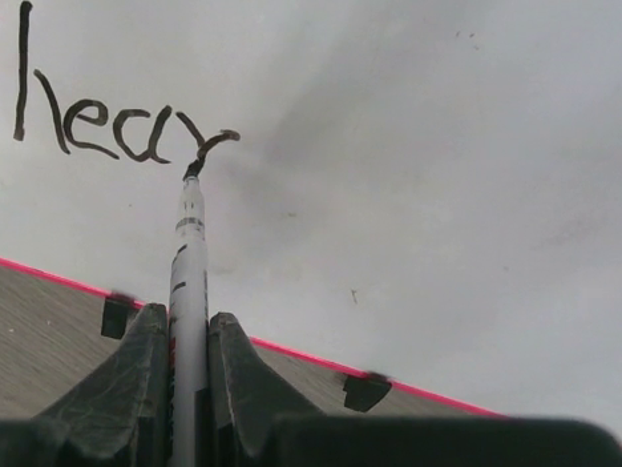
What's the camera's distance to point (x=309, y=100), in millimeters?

Roughly 177mm.

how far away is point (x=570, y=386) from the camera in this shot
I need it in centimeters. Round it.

Roughly 29cm.

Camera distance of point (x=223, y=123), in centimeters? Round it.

Roughly 19cm.

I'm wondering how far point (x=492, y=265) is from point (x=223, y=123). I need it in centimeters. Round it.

Roughly 11cm.

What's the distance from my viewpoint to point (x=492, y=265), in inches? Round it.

Roughly 9in.

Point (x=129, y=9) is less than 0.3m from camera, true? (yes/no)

Yes.

